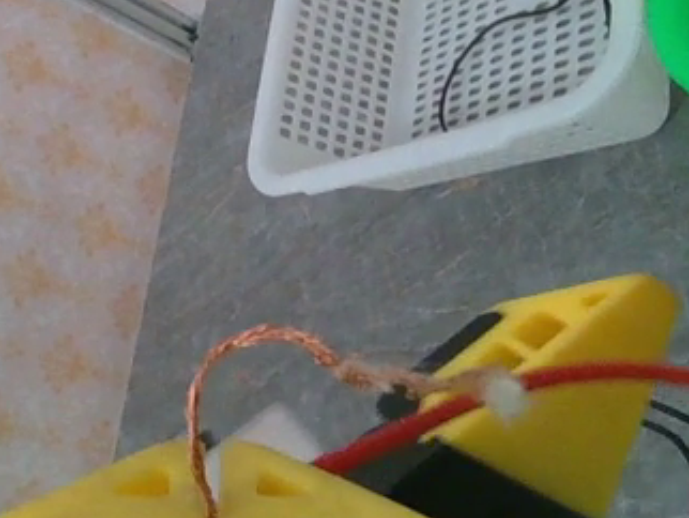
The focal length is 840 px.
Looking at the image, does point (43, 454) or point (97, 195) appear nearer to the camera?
point (43, 454)

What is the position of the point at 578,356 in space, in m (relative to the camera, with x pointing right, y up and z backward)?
(0.050, -0.021, -0.194)

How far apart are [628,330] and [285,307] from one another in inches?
17.90

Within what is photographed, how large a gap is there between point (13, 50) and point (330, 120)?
43.1 centimetres

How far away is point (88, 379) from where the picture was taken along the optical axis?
0.835 m

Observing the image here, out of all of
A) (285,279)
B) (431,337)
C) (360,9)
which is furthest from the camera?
(285,279)

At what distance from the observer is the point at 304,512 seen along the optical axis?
7.7cm

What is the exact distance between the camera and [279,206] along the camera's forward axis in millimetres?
688

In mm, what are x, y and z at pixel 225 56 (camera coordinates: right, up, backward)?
(-121, 206, -831)

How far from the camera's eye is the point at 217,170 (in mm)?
779

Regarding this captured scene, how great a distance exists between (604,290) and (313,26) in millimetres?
418

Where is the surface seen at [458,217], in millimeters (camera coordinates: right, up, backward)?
(71, 27, -546)

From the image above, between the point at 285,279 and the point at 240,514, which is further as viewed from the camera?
the point at 285,279

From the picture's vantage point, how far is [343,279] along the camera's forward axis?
1.989 feet

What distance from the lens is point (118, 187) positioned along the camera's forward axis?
0.887 m

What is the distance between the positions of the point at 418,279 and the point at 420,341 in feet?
0.135

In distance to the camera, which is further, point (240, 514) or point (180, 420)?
point (180, 420)

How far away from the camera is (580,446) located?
197mm

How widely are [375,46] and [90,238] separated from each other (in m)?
0.406

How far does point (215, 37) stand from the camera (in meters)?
0.865

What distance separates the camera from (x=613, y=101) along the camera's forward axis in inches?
15.81

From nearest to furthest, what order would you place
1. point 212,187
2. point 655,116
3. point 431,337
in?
point 655,116
point 431,337
point 212,187

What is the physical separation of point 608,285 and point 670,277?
250 mm
